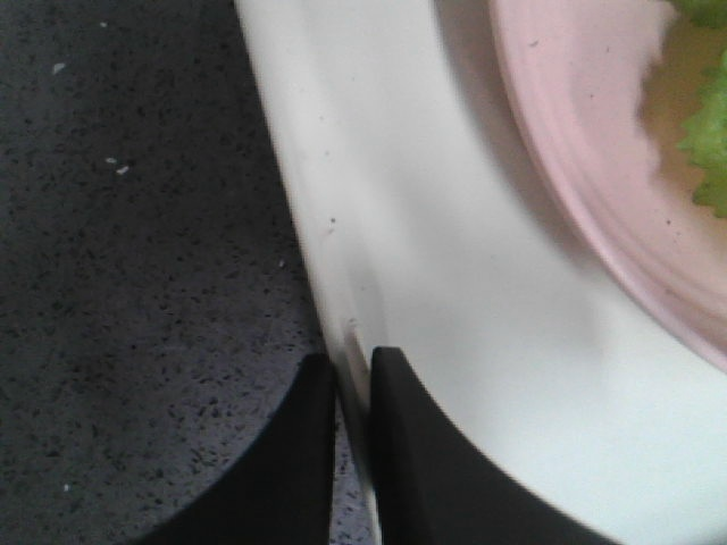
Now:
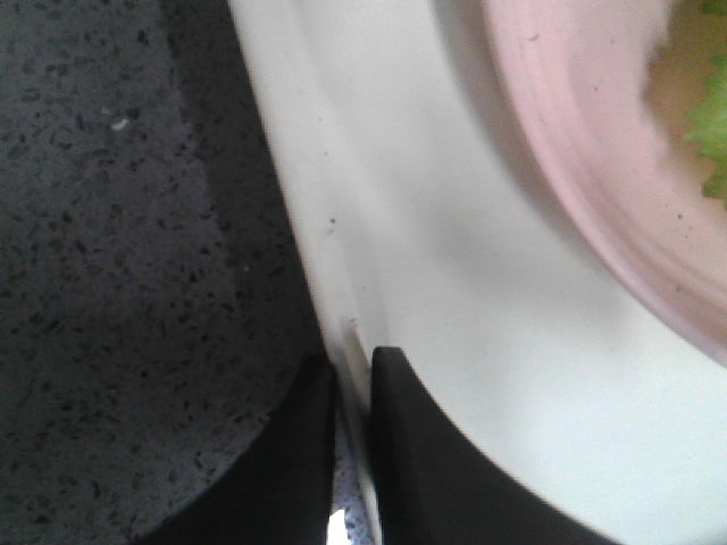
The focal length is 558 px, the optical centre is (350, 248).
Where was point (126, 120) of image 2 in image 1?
[127, 167]
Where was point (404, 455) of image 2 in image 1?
on the gripper
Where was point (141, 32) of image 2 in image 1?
[137, 104]
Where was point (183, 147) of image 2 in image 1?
[165, 186]
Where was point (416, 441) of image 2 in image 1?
on the gripper
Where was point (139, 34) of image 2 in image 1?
[135, 106]
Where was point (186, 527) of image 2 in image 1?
on the gripper
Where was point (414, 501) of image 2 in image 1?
on the gripper
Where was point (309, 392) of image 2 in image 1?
on the gripper
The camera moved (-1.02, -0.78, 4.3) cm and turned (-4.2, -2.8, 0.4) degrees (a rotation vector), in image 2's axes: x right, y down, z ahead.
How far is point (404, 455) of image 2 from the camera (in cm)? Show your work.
In image 1: it moves with the camera, so can't triangulate
Depth ≈ 7.8 cm
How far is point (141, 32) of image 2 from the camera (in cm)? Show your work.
In image 1: (137, 104)
Lens distortion: small
Without the rotation = (137, 104) rotated by (4.2, 2.8, -0.4) degrees = (162, 64)
Disparity in y = 64 - 32 = 32 px
Pixels from centre = 64 - 248 = -184 px
Depth = (focal length · move down - pixels from centre · move ahead) / disparity = (558 · (-0.78) - (-184) · 4.3) / 32 = (-435.24 - (-791.2)) / 32 = 355.96 / 32 = 11.1 cm
